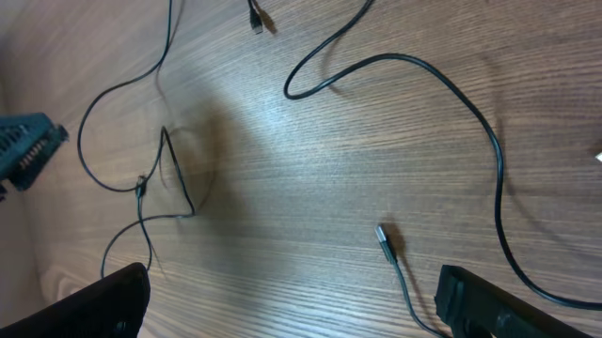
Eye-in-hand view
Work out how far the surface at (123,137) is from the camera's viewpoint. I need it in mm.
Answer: 459
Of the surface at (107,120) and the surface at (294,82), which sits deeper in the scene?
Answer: surface at (107,120)
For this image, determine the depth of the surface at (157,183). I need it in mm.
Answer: 423
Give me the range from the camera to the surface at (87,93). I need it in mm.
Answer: 510
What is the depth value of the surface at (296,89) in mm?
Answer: 280
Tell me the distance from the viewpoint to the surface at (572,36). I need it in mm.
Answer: 173
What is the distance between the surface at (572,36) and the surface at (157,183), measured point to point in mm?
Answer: 443
